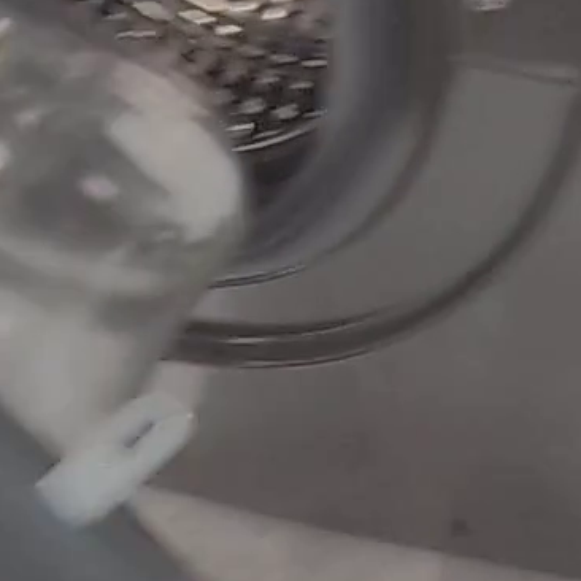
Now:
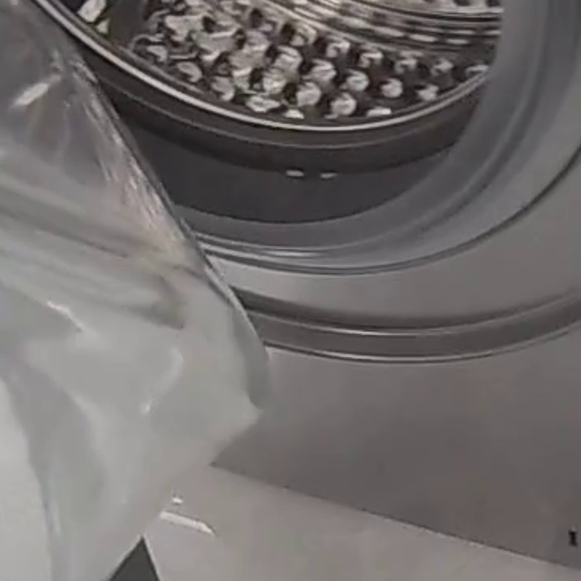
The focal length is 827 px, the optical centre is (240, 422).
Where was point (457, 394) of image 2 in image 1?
[337, 392]
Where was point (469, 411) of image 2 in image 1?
[349, 409]
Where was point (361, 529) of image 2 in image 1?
[266, 532]
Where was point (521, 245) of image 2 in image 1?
[375, 248]
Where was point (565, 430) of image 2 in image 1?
[438, 423]
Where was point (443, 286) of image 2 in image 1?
[312, 290]
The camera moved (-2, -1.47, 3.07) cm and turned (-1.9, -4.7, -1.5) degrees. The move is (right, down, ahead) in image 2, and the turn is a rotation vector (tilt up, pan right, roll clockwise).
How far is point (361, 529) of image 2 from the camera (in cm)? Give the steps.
Same point in image 1: (266, 532)
Lens distortion: small
With the camera's turn undone = (266, 532) rotated by (1.9, 4.7, 1.5) degrees = (331, 506)
Disparity in x = 331 - 361 = -30 px
Pixels from centre = 331 - 240 = 91 px
Depth = (focal length × move right - pixels from centre × move ahead) / disparity = (827 × (-2) - 91 × 3.07) / (-30) = (-1654 - 279.37) / (-30) = -1933.37 / (-30) = 64.4 cm
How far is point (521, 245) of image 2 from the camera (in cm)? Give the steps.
Same point in image 1: (375, 248)
Lens distortion: too large to triangulate
Estimated depth ≈ 29.6 cm
